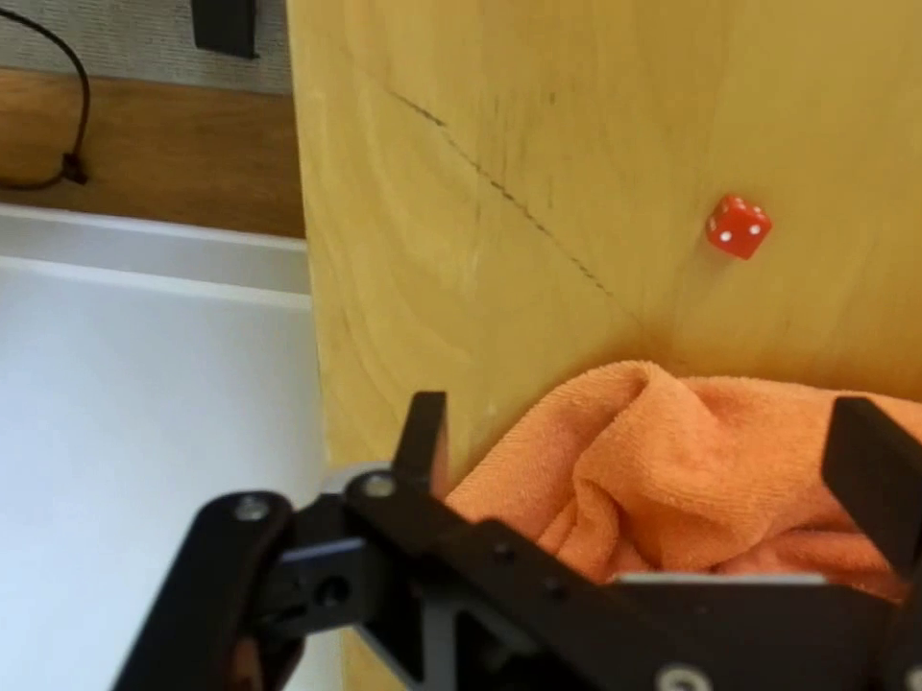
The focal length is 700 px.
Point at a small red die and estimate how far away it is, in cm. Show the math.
Position in the image: (738, 227)
Edges: (713, 211), (760, 243)
Size in pixels = √((760 - 713)² + (243 - 211)²) = 57 px
Physical size ≈ 1.9 cm
Depth = focal length · physical size / size in pixels = 700 · 1.9 / 57 = 23.3 cm
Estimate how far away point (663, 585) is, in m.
0.096
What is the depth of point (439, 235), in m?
0.266
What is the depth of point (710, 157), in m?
0.240
